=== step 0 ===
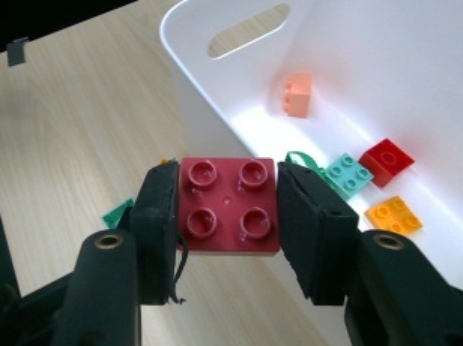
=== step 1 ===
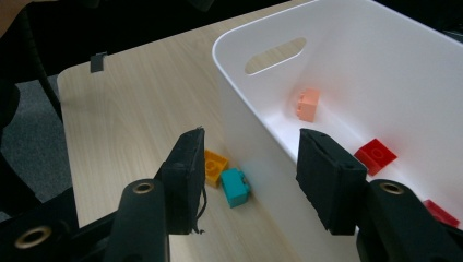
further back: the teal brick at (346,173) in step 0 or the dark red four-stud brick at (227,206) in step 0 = The teal brick
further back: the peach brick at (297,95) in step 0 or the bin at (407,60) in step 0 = The peach brick
